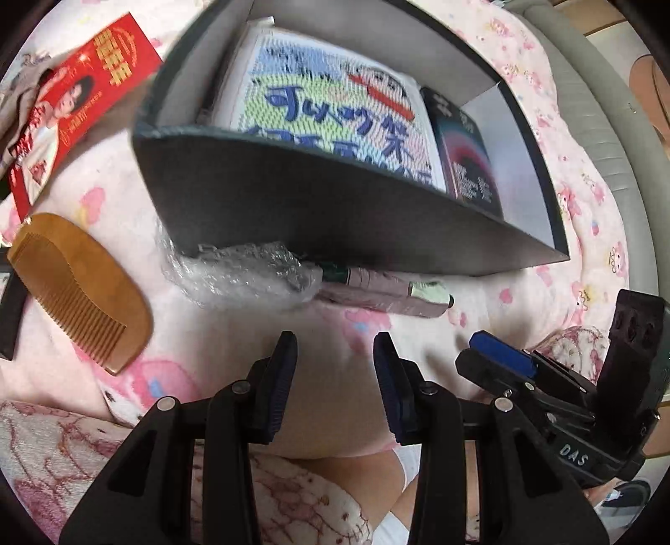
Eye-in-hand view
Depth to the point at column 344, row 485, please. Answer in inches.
about 4.8 in
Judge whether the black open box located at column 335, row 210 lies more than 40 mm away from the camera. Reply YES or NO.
YES
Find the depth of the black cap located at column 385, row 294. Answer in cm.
about 15.6 cm
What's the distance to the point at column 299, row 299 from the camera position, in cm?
about 13.2 cm
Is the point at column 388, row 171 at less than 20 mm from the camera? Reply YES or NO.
NO
